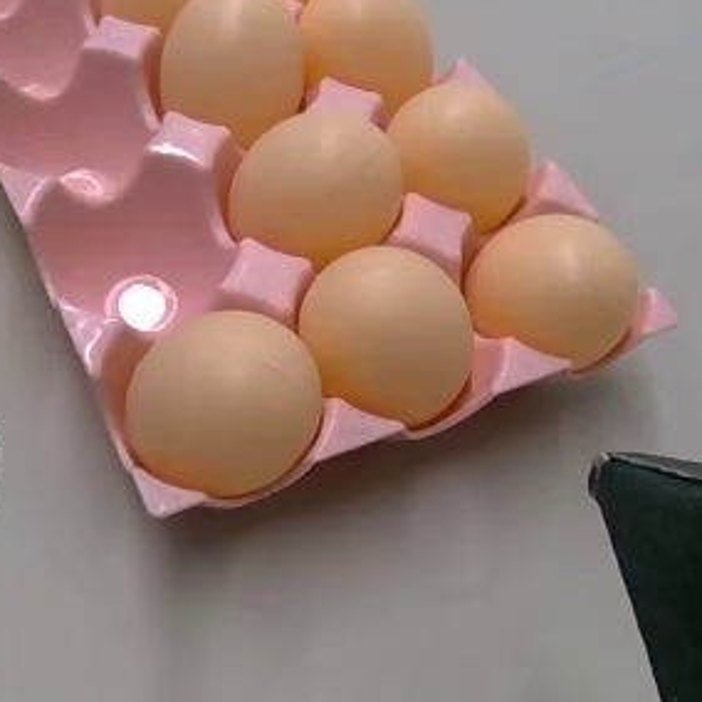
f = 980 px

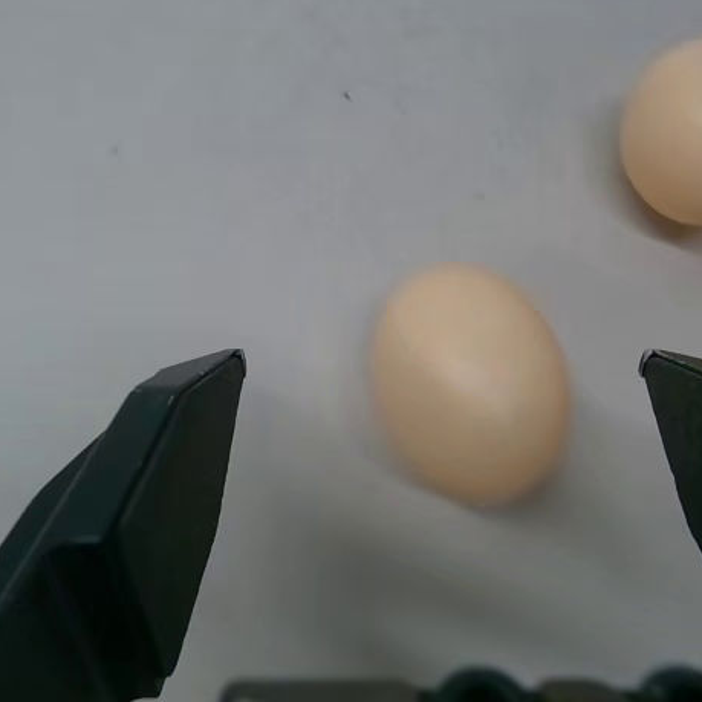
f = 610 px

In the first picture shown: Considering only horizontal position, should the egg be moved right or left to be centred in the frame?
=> right
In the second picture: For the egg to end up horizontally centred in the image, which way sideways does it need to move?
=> left
